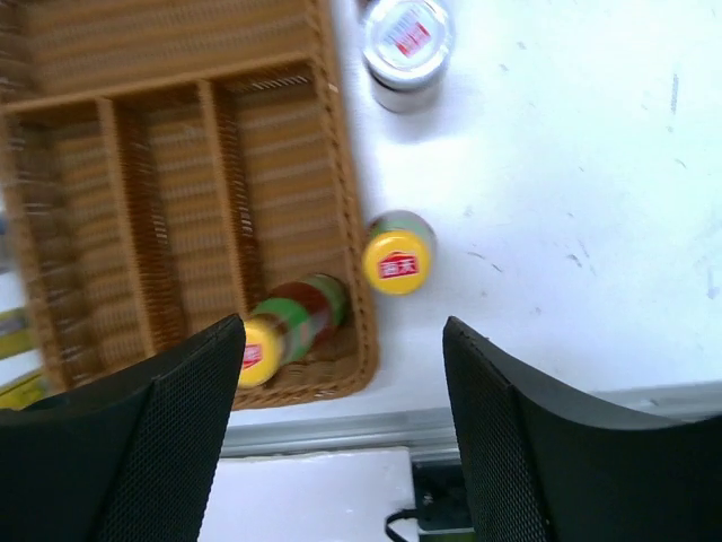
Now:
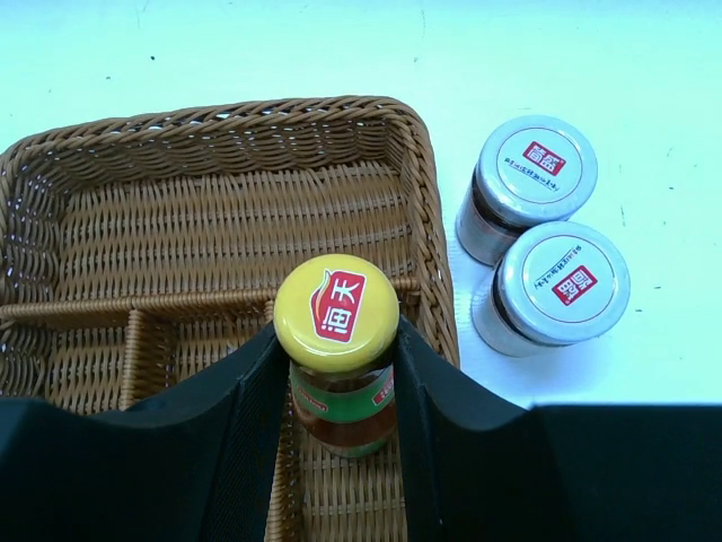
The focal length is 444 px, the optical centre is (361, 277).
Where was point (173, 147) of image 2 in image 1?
out of view
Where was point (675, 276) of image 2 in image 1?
[536, 34]
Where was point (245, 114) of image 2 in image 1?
out of view
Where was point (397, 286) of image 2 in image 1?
[295, 58]
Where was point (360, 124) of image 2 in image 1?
out of view
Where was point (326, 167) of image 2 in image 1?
out of view
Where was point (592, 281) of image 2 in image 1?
[424, 33]
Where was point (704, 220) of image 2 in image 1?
out of view
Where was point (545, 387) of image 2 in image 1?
[426, 136]
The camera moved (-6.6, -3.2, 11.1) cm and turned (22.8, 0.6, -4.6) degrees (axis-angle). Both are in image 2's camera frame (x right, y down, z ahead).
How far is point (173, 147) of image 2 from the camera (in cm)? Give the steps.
Match in image 1: out of view, so can't triangulate
Depth ≈ 30.7 cm
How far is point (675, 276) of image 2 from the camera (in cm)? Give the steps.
Match in image 1: (536, 34)
Lens distortion: small
Without the rotation = (536, 34) rotated by (-22.8, -0.6, 4.6) degrees = (521, 244)
Disparity in x = 521 - 675 = -154 px
Pixels from centre = 521 - 361 = 160 px
Depth = (focal length · move right - pixels from centre · move ahead) / disparity = (444 · (-6.6) - 160 · 11.1) / (-154) = (-2930.4 - 1776) / (-154) = -4706.4 / (-154) = 30.6 cm
